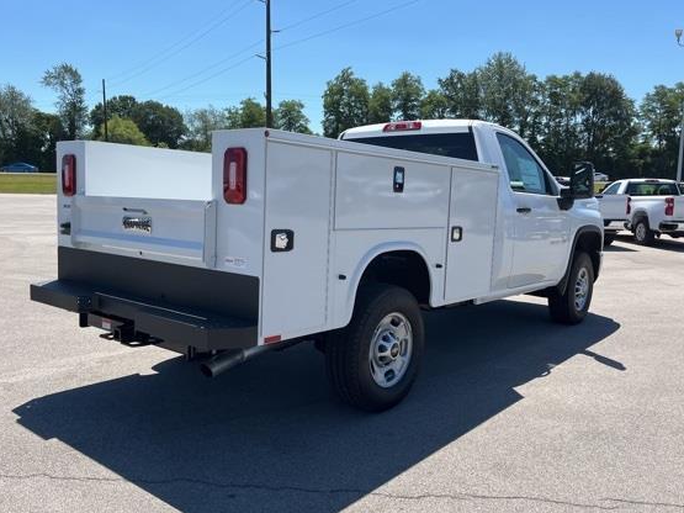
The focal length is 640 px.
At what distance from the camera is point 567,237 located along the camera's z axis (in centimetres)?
722

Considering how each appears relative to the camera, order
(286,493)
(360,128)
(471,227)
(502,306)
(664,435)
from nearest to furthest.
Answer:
(286,493) → (664,435) → (471,227) → (360,128) → (502,306)

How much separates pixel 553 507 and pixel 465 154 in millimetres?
3439

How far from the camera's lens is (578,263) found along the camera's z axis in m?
7.64

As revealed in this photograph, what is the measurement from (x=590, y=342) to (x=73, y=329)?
18.3 feet

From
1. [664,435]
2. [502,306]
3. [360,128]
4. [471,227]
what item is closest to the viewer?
[664,435]

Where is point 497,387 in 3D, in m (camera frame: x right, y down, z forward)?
(1.29, 1.09, 5.36)

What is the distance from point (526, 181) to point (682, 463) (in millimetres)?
3259

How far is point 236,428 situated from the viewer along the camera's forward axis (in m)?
4.35

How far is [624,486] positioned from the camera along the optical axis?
3652mm

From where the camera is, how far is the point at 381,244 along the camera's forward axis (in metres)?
4.38

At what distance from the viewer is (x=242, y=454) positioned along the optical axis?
394 cm

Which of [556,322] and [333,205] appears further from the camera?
[556,322]

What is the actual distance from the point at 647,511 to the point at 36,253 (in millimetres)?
11783

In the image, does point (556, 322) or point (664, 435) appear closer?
point (664, 435)

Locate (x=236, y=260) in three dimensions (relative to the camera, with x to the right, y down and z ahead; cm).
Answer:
(-60, 2, 364)

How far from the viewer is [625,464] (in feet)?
12.9

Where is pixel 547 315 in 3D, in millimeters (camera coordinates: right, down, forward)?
(2687, 764, 8447)

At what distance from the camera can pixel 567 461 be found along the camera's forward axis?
3953 mm

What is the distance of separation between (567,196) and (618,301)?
342cm

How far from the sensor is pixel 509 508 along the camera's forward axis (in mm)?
3366

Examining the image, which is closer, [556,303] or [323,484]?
[323,484]

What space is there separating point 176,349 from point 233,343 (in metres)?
0.83
